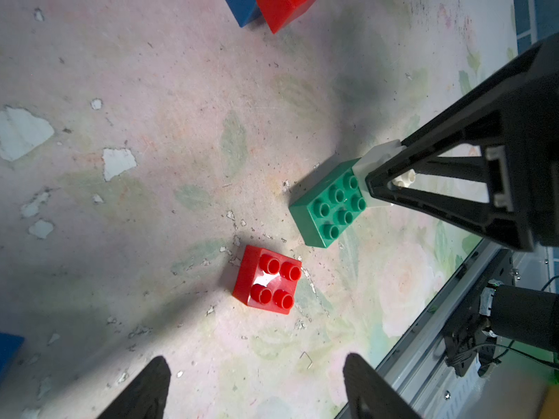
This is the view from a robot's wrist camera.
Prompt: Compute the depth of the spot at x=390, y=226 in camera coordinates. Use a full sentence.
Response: The distance between the lens and the spot at x=390, y=226 is 22.8 centimeters.

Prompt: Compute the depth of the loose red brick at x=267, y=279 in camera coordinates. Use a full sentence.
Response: The distance between the lens and the loose red brick at x=267, y=279 is 12.9 centimeters.

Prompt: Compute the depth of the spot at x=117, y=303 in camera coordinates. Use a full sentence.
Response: The distance between the lens and the spot at x=117, y=303 is 10.3 centimeters.

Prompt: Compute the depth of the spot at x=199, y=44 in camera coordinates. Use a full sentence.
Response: The distance between the lens and the spot at x=199, y=44 is 12.7 centimeters.

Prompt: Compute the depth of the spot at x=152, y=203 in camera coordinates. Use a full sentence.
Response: The distance between the lens and the spot at x=152, y=203 is 11.3 centimeters.

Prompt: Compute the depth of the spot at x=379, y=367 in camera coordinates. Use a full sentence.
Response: The distance between the lens and the spot at x=379, y=367 is 22.6 centimeters.

